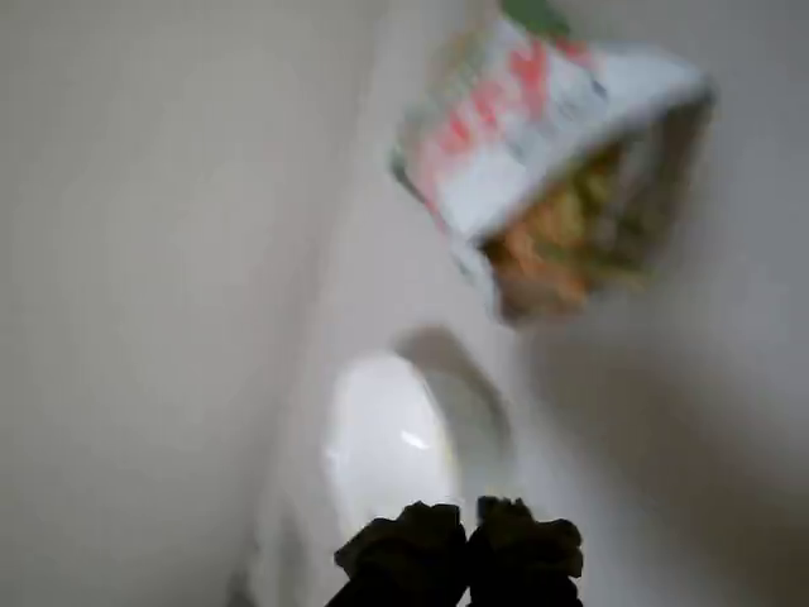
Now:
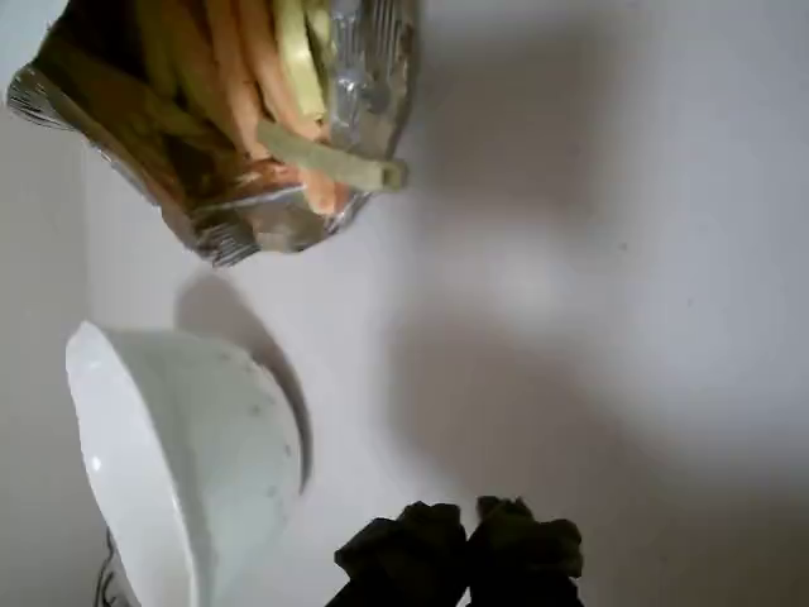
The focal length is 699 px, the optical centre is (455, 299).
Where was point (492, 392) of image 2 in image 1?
[738, 420]
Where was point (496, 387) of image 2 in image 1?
[741, 416]
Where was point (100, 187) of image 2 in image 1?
[352, 230]
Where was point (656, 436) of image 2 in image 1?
out of view
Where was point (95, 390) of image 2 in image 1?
[371, 404]
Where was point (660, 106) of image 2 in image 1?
out of view
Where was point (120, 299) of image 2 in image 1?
[363, 334]
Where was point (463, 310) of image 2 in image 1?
[724, 357]
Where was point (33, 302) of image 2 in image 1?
[252, 327]
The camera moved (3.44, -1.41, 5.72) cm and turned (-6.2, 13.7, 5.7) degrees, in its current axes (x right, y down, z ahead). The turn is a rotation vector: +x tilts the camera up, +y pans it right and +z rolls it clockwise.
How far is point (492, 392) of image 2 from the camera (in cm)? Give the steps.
Match in image 1: (738, 420)
Lens distortion: too large to triangulate
Estimated depth ~ 17.5 cm
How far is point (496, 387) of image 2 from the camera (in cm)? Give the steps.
Match in image 1: (741, 416)
Lens distortion: too large to triangulate
Estimated depth ~ 17.4 cm
